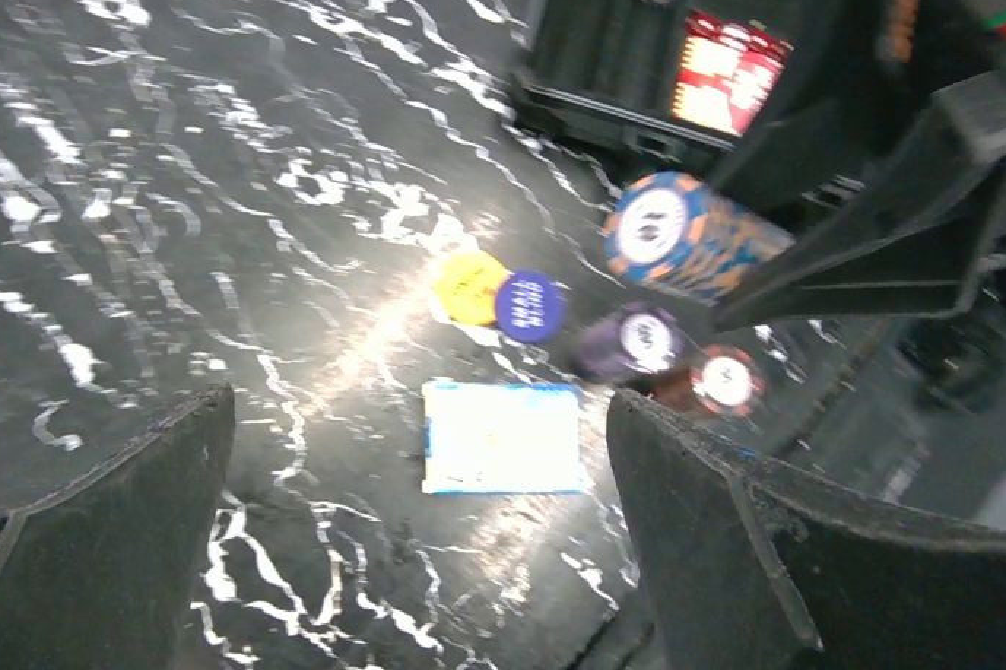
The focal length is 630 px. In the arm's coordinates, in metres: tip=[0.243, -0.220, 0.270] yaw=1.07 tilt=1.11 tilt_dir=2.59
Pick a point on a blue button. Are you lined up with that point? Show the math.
Blue button: pixel (527, 298)
Where the gripper would land if it went straight down: (387, 447)
Offset right in the image ≈ 0.090 m
Offset up in the image ≈ 0.095 m
Image right, in the arm's axes = (cos(yaw), sin(yaw)) = (cos(1.07), sin(1.07)) = (0.480, 0.877)
Image up, in the arm's axes = (-sin(yaw), cos(yaw)) = (-0.877, 0.480)
Move = offset right × image right + offset up × image up = 0.090 × (0.480, 0.877) + 0.095 × (-0.877, 0.480) = (-0.040, 0.125) m
New position = tip + move = (0.243, -0.220) + (-0.040, 0.125) = (0.203, -0.095) m
Distance to move = √((-0.040)² + 0.125²) = 0.131 m
Lined up (within 0.02 m)? 0.131 ≥ 0.02, so no
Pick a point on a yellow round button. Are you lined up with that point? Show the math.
Yellow round button: pixel (476, 275)
Where the gripper would land if it went straight down: (387, 447)
Offset right in the image ≈ 0.057 m
Offset up in the image ≈ 0.112 m
Image right, in the arm's axes = (cos(yaw), sin(yaw)) = (cos(1.07), sin(1.07)) = (0.480, 0.877)
Image up, in the arm's axes = (-sin(yaw), cos(yaw)) = (-0.877, 0.480)
Move = offset right × image right + offset up × image up = 0.057 × (0.480, 0.877) + 0.112 × (-0.877, 0.480) = (-0.071, 0.104) m
New position = tip + move = (0.243, -0.220) + (-0.071, 0.104) = (0.172, -0.116) m
Distance to move = √((-0.071)² + 0.104²) = 0.126 m
Lined up (within 0.02 m)? 0.126 ≥ 0.02, so no
